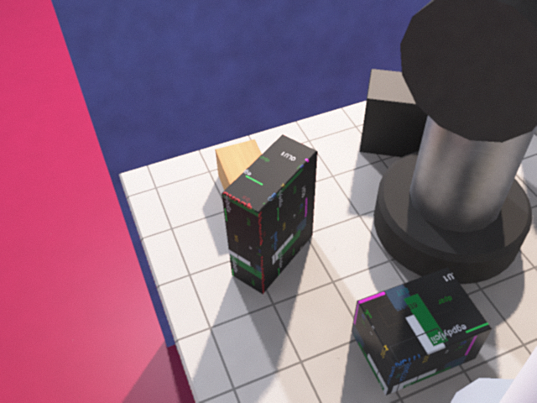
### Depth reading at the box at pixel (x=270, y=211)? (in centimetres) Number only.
36.5

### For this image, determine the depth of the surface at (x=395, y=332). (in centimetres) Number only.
35.3

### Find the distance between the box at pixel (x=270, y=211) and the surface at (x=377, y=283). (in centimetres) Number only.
11.4

